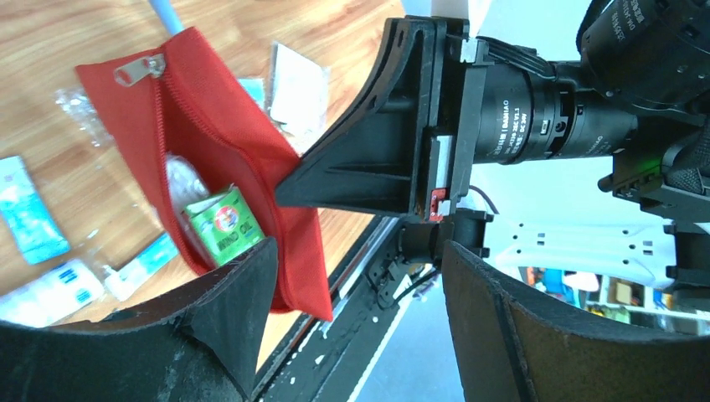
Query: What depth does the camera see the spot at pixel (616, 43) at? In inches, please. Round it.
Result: about 6 in
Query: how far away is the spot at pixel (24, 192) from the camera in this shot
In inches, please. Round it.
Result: about 10 in
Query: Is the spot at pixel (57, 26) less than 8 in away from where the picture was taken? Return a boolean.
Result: false
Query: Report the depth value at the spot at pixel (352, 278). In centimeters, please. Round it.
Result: about 50 cm
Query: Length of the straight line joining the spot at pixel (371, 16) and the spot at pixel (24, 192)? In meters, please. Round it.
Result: about 0.49 m
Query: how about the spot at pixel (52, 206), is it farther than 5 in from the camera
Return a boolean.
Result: true
